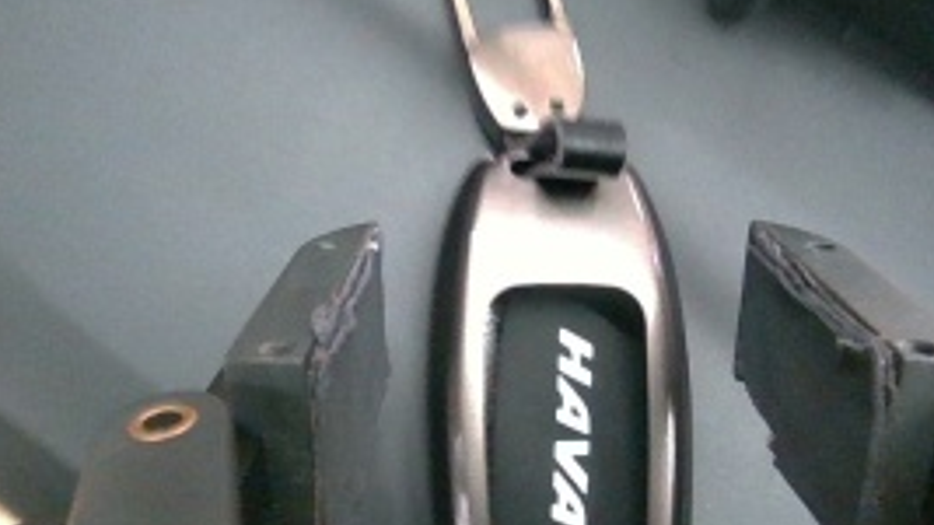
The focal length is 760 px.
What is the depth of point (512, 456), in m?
0.097
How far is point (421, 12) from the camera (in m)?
0.150
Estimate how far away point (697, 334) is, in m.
0.138
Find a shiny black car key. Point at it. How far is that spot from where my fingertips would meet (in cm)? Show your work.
Where the fingertips would meet: at (559, 281), depth ≈ 11.2 cm
Shiny black car key: at (557, 341), depth ≈ 10.3 cm
Ahead = object depth - fingertip depth = 10.3 - 11.2 = -0.9 cm
Right of the fingertips ≈ -0.1 cm
Down from the fingertips ≈ 0.8 cm
Distance = √(ahead² + right² + down²) = √((-0.9)² + (-0.1)² + 0.8²) = 1.2 cm
